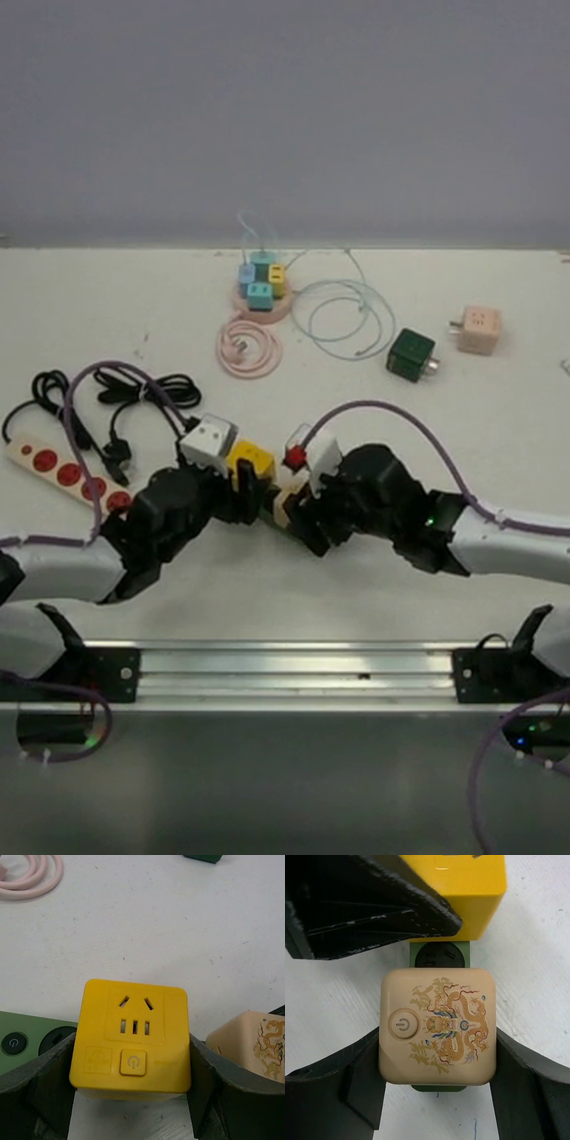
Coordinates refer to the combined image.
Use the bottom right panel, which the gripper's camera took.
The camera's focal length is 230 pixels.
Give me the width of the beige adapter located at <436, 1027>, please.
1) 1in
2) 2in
2)
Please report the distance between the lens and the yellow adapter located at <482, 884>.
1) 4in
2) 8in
1)
